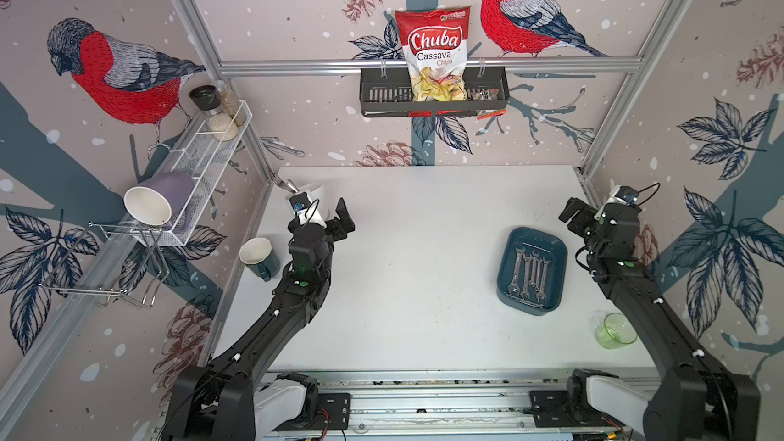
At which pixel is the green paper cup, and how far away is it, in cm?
(257, 253), 93.4 cm
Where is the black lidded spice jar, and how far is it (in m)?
(206, 97), 0.798 m
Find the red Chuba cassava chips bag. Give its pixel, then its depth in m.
(435, 41), 0.816 m
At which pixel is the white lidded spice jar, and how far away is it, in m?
(223, 126), 0.843 m
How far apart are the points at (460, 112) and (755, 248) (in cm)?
69.4
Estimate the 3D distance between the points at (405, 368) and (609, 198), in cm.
62.2
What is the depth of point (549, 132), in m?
1.184
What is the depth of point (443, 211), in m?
1.126
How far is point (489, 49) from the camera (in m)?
0.953
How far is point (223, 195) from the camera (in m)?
1.017
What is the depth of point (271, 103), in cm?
107.7
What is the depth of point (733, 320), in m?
0.707
